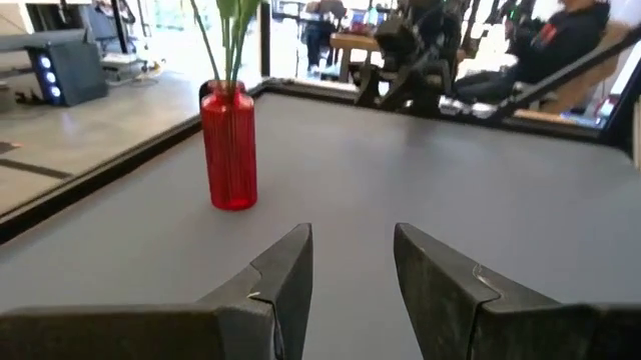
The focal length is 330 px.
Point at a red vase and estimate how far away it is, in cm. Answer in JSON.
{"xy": [227, 105], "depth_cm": 31.0}
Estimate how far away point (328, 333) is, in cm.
23.5
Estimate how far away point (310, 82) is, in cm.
81.2
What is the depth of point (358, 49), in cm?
181.2
